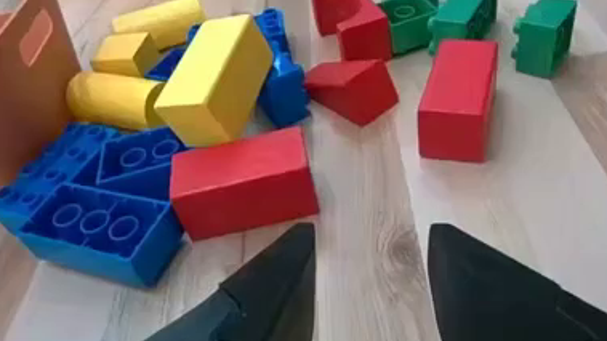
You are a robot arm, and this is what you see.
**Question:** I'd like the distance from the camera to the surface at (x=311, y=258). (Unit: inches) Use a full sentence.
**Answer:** From the lens, the surface at (x=311, y=258) is about 3.6 in away.

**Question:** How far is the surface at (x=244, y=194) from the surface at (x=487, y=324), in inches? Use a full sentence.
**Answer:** Measured in 3D, the distance from the surface at (x=244, y=194) to the surface at (x=487, y=324) is 6.2 in.

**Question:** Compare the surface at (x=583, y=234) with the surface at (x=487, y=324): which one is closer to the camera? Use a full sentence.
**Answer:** Between the surface at (x=583, y=234) and the surface at (x=487, y=324), the lens is nearest to the surface at (x=487, y=324).

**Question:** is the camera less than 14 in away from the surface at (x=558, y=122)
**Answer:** Yes

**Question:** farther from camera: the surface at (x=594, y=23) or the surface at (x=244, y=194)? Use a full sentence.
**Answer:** Between the surface at (x=594, y=23) and the surface at (x=244, y=194), the one lying at greater depth is the surface at (x=594, y=23).

